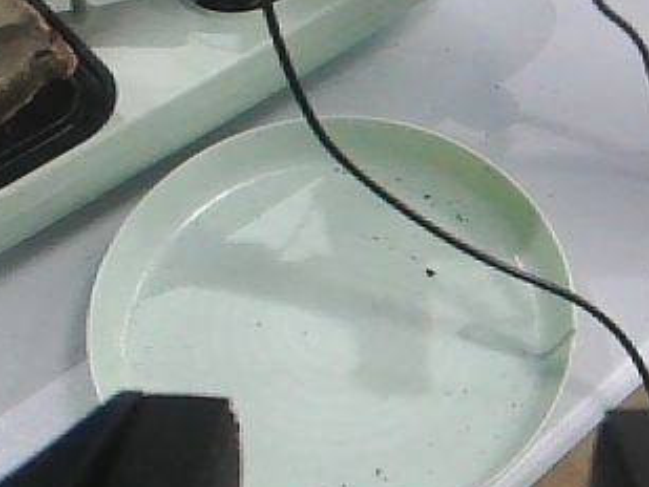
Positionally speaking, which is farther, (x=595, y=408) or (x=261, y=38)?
(x=261, y=38)

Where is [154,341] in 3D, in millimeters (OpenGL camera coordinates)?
(-66, -38, -411)

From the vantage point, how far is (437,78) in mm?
486

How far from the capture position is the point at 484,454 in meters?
0.377

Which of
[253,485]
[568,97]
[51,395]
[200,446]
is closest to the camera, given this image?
[200,446]

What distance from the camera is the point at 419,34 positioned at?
50.2cm

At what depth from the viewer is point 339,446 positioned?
0.383 metres

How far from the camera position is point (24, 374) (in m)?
0.411

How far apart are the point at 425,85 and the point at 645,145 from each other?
0.107 m

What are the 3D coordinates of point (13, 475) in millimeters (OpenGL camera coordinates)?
(-27, -21, -95)

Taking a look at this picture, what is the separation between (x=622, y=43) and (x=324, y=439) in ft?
0.825

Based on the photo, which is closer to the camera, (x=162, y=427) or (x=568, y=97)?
(x=162, y=427)

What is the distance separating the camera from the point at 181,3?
43.5 cm

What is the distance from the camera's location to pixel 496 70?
0.489 metres

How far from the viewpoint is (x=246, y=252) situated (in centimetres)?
43.1

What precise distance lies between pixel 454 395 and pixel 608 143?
0.149 m

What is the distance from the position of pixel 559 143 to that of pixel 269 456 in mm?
195

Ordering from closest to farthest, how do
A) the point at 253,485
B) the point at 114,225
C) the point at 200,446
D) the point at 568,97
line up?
the point at 200,446
the point at 253,485
the point at 114,225
the point at 568,97

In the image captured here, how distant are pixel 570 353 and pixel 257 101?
0.172 metres

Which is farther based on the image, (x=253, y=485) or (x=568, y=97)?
(x=568, y=97)

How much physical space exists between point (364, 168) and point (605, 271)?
11.4cm

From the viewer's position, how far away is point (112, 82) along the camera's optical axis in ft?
1.348

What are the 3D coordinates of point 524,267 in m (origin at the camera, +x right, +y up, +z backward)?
(0.082, -0.010, -0.419)
